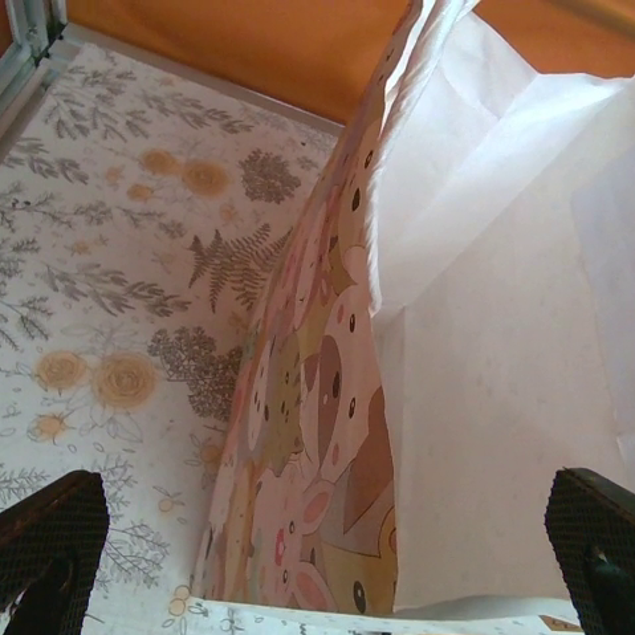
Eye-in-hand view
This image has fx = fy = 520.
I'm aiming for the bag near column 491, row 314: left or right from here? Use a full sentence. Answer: Measured against the claw, the bag near column 491, row 314 lies right.
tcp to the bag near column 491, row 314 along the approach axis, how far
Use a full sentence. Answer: The along-axis distance from the fingertips to the bag near column 491, row 314 works out to 0.18 m.
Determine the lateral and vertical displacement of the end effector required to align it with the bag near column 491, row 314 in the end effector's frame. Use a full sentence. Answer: The alignment correction needed for the bag near column 491, row 314 in the gripper's own frame is 0.09 m to the right and 0.05 m down.
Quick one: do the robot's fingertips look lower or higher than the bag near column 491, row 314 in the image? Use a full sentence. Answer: The robot's fingertips are lower in the image.
